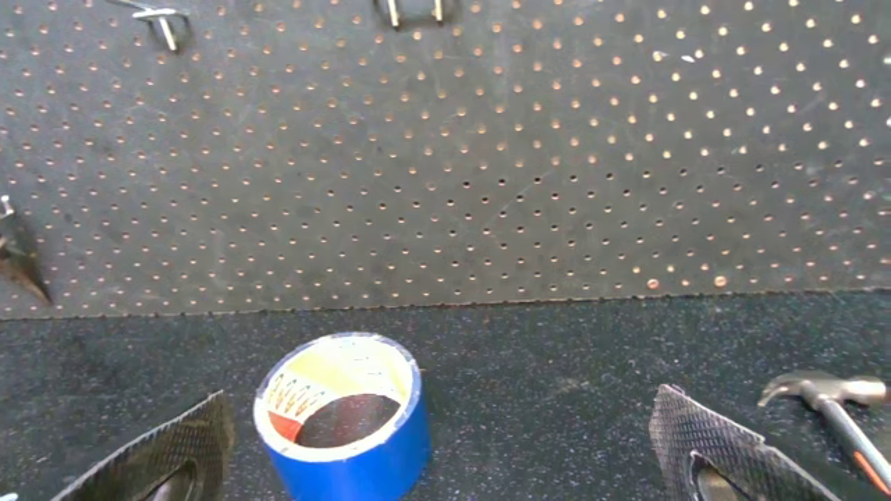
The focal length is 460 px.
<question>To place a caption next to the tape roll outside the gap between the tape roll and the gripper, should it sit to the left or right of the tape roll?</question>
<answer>left</answer>
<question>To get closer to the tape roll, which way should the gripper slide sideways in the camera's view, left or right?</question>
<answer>left</answer>
